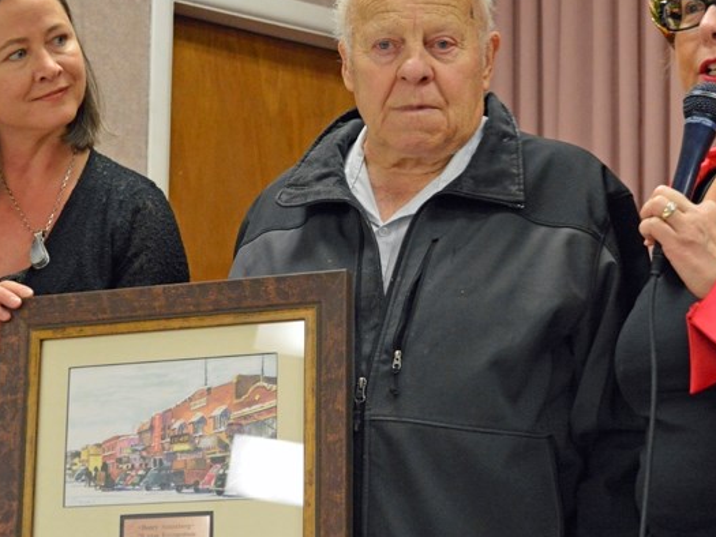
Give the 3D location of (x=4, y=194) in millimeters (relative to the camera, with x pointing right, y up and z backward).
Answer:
(-605, 127, -2359)

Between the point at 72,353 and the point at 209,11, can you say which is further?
the point at 209,11

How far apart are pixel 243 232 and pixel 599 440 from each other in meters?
0.69

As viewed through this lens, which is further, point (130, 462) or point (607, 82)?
point (607, 82)

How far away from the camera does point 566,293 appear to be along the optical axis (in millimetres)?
1842

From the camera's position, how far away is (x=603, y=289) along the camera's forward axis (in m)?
1.90

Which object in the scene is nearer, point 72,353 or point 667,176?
point 72,353

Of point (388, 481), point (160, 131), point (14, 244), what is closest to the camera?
point (388, 481)

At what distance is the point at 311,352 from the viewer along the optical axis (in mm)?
1796

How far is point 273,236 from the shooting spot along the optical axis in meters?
2.10

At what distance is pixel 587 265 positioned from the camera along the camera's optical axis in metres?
1.88

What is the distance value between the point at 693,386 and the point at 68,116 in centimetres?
120

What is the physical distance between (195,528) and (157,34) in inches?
105

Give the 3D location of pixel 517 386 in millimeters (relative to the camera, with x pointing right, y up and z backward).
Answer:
(215, -159, -1833)

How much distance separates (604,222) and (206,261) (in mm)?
2625

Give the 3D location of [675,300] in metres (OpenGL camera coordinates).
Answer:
(0.42, -0.04, -1.78)

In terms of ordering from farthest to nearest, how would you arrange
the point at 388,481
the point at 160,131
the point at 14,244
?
the point at 160,131 > the point at 14,244 > the point at 388,481

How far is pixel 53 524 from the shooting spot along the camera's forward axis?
6.29 feet

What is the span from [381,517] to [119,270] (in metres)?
0.70

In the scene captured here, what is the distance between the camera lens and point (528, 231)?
1.93 metres

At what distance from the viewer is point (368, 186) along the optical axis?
6.83ft

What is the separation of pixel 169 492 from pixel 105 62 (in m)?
2.50

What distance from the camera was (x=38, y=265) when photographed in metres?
2.22
